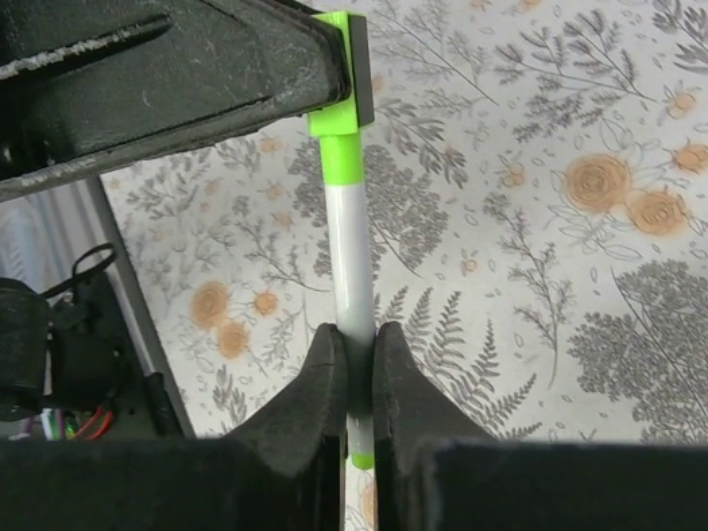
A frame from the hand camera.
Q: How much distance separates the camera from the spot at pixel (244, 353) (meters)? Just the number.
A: 0.445
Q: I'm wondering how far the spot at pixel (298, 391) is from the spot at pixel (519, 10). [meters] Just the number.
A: 0.408
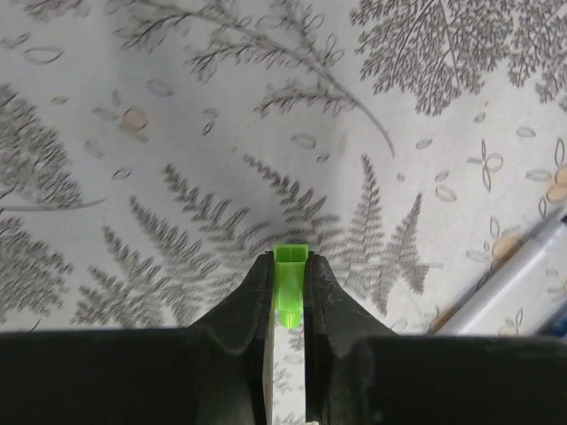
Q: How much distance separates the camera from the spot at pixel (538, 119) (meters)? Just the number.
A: 0.134
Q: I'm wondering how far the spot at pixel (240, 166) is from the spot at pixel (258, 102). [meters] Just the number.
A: 0.024
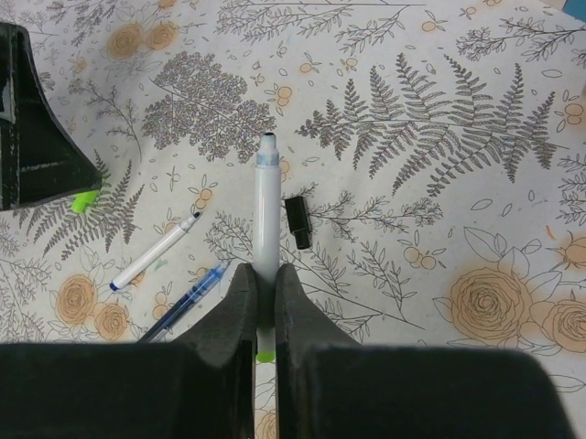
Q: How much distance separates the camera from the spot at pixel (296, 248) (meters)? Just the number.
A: 0.263
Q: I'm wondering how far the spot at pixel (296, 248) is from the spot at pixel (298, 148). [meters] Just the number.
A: 0.072
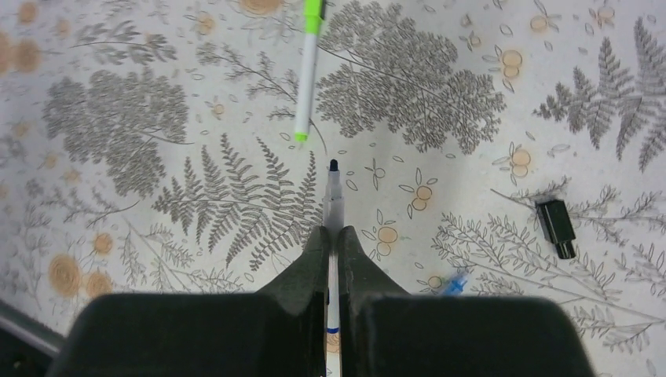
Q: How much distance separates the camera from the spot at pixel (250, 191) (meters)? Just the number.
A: 0.253
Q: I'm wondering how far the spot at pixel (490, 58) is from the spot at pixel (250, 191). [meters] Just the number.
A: 0.184
